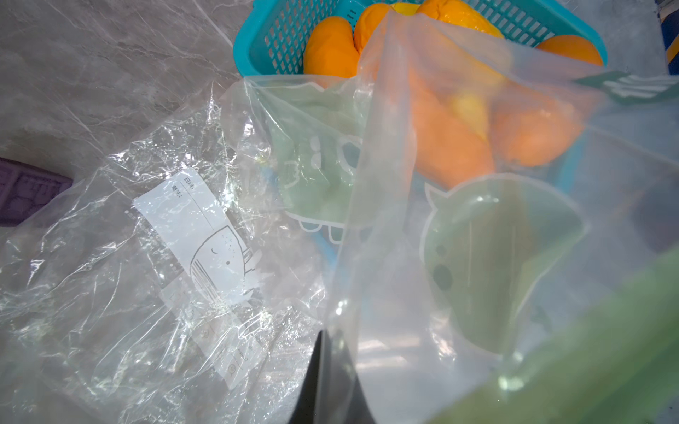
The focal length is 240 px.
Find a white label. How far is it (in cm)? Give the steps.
Location: (182, 211)
Edge pixels: (161, 182), (249, 297)
Size in the image = √((249 − 161)² + (297 − 182)²) = 145 px
Physical size ≈ 16.6 cm
Depth = focal length × physical size ÷ size in the image = 240 × 16.6 ÷ 145 = 27.5 cm
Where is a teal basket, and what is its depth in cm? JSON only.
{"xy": [272, 39], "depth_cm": 23.8}
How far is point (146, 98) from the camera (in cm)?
29.4
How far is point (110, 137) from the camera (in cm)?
28.3
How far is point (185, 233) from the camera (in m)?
0.282
